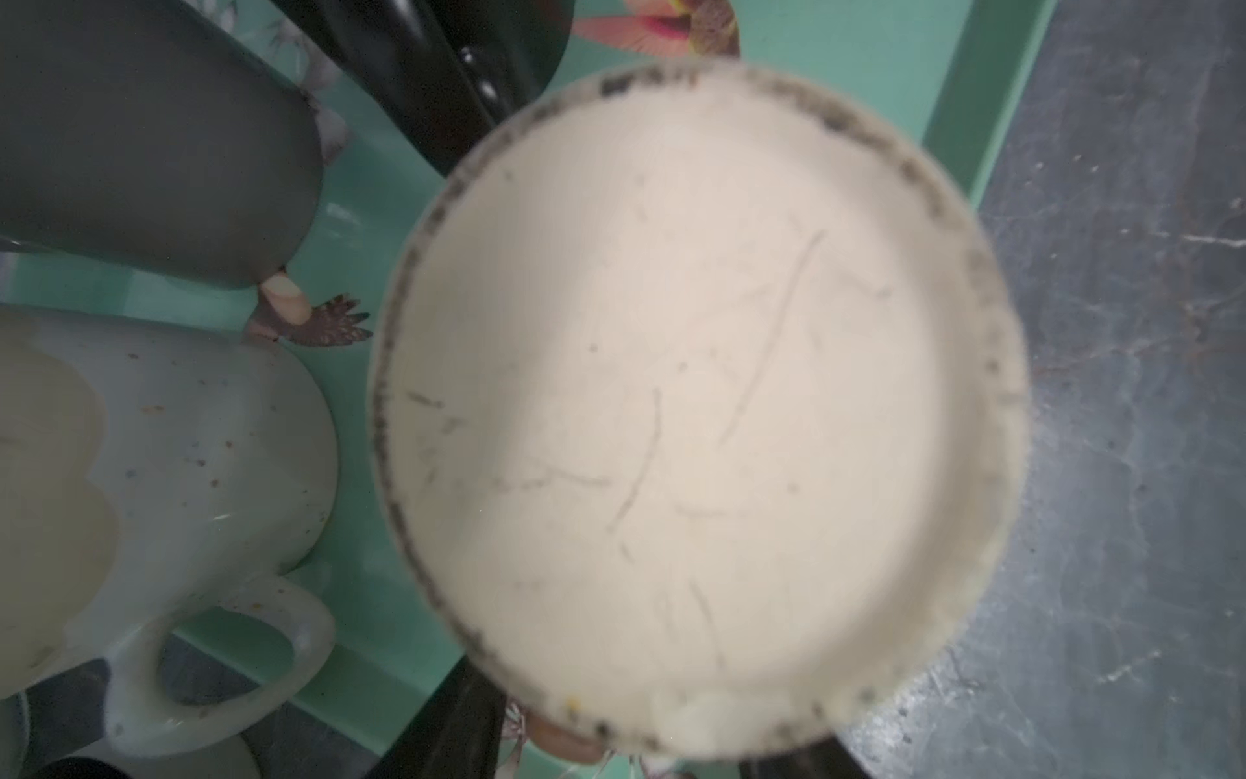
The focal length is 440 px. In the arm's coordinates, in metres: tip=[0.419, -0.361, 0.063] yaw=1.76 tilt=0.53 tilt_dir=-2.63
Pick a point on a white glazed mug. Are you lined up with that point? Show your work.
White glazed mug: at (171, 442)
Going straight down, the gripper lands at: (641, 567)
Error right in the picture ≈ -0.112 m
Error up in the picture ≈ 0.040 m
Picture right, in the arm's axes = (cos(yaw), sin(yaw)) = (cos(1.76), sin(1.76)) = (-0.188, 0.982)
Picture up, in the arm's axes = (-sin(yaw), cos(yaw)) = (-0.982, -0.188)
Move = error right · picture right + error up · picture up = -0.112 · (-0.188, 0.982) + 0.040 · (-0.982, -0.188) = (-0.018, -0.118) m
New position = tip + move = (0.419, -0.361) + (-0.018, -0.118) = (0.401, -0.479) m
Length of the move = √((-0.018)² + (-0.118)²) = 0.119 m
Lined up (within 0.02 m)? 0.119 ≥ 0.02, so no
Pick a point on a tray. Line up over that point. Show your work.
Tray: at (928, 60)
Going straight down, the gripper lands at: (641, 567)
Error right in the picture ≈ 0.085 m
Error up in the picture ≈ 0.142 m
Picture right, in the arm's axes = (cos(yaw), sin(yaw)) = (cos(1.76), sin(1.76)) = (-0.188, 0.982)
Picture up, in the arm's axes = (-sin(yaw), cos(yaw)) = (-0.982, -0.188)
Move = error right · picture right + error up · picture up = 0.085 · (-0.188, 0.982) + 0.142 · (-0.982, -0.188) = (-0.155, 0.057) m
New position = tip + move = (0.419, -0.361) + (-0.155, 0.057) = (0.264, -0.304) m
Length of the move = √((-0.155)² + 0.057²) = 0.165 m
Already lined up (within 0.02 m)? 0.165 ≥ 0.02, so no
